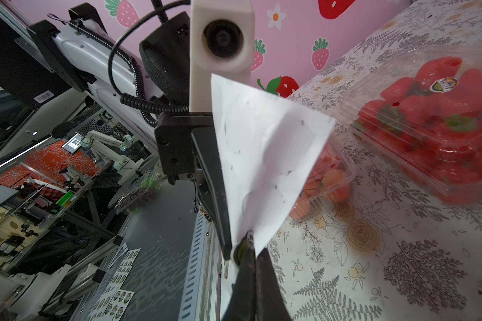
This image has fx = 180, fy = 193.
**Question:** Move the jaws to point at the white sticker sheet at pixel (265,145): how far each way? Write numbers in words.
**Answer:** Right zero centimetres / up six centimetres

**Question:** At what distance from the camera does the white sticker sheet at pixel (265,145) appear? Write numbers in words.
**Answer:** Six centimetres

